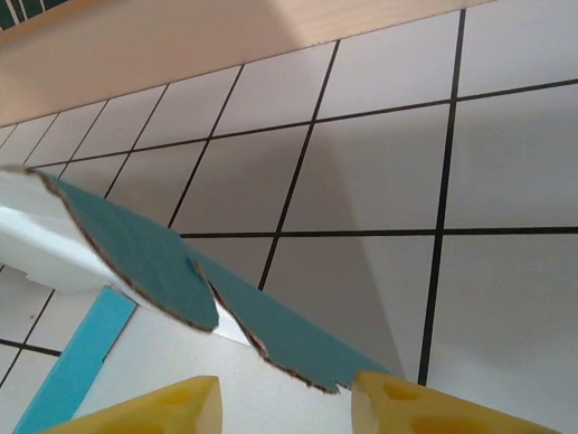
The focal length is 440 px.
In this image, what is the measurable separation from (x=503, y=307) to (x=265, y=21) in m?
0.306

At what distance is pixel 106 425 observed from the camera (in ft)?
0.223

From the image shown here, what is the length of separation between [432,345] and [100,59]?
0.452 metres

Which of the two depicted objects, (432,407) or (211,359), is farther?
(211,359)

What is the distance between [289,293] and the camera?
0.833 ft

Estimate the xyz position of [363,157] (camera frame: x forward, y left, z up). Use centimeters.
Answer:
(29.1, -4.9, 3.9)

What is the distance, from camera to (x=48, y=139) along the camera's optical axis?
543 millimetres

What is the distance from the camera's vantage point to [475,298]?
207mm

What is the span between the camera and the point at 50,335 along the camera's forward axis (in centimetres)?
32.4

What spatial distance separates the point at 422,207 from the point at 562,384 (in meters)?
0.110

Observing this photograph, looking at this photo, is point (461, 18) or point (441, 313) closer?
point (441, 313)

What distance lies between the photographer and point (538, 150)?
239mm

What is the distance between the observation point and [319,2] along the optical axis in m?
0.361

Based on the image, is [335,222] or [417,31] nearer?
[335,222]

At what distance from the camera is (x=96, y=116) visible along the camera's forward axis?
51.8 cm

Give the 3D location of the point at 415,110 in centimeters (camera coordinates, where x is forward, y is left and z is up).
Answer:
(29.7, -8.3, 7.0)

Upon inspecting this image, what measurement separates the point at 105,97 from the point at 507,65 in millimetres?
439

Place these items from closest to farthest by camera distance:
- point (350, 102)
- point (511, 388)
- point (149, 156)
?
point (511, 388) → point (350, 102) → point (149, 156)

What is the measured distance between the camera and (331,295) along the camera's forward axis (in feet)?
0.792

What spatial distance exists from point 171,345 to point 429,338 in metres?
0.153

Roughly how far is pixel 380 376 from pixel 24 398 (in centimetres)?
30.9

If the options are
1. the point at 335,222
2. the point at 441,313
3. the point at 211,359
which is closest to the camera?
the point at 441,313

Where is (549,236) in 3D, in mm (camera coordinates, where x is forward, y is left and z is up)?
(210, -122, -9)
